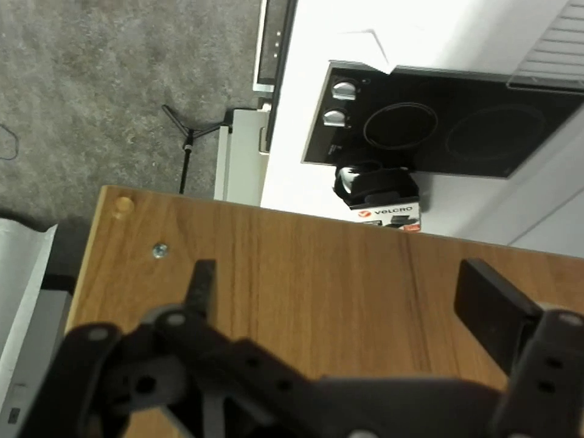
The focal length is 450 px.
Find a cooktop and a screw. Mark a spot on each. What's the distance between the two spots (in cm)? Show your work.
Cooktop: pixel (427, 120), depth ≈ 88.1 cm
Screw: pixel (159, 250), depth ≈ 23.6 cm
Difference across the image ≈ 45.5 cm
Depth difference = 88.1 - 23.6 = 64.5 cm
Distance = sqrt(difference across the image^2 + depth difference^2) = sqrt(45.5^2 + 64.5^2) = 78.9 cm
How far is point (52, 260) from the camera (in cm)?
317.8
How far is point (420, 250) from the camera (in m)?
0.280
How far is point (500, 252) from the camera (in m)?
0.288
